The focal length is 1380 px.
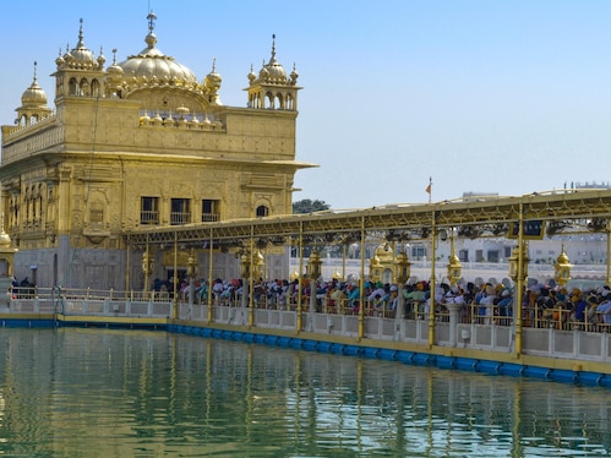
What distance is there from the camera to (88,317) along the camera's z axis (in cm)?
4356

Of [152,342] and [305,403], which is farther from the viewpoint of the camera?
[152,342]

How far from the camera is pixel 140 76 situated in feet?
181

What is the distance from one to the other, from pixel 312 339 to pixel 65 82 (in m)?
21.4

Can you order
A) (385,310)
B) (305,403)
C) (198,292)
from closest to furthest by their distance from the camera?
(305,403)
(385,310)
(198,292)

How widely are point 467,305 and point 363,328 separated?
3.78 metres

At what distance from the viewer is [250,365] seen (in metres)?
28.4

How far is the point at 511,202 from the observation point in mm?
26905

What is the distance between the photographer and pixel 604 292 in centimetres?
2589

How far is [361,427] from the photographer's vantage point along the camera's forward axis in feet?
60.0

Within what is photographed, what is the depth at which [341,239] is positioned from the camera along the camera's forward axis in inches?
1511

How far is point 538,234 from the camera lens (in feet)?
89.0

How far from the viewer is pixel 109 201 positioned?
169 feet

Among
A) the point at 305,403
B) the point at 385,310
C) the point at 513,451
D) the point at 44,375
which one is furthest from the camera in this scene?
the point at 385,310

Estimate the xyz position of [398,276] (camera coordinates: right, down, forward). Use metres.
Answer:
(2.11, 1.07, 31.31)

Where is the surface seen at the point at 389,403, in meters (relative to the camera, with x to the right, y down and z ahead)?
(1.30, 2.69, 21.25)

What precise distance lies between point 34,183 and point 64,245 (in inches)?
190

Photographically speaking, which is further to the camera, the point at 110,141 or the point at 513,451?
the point at 110,141

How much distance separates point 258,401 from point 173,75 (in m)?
35.8

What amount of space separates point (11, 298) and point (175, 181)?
10.0 m

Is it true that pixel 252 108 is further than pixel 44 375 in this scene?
Yes

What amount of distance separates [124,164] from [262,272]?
21.7 feet

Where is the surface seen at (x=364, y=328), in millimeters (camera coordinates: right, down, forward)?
(1369, 2324, 32091)
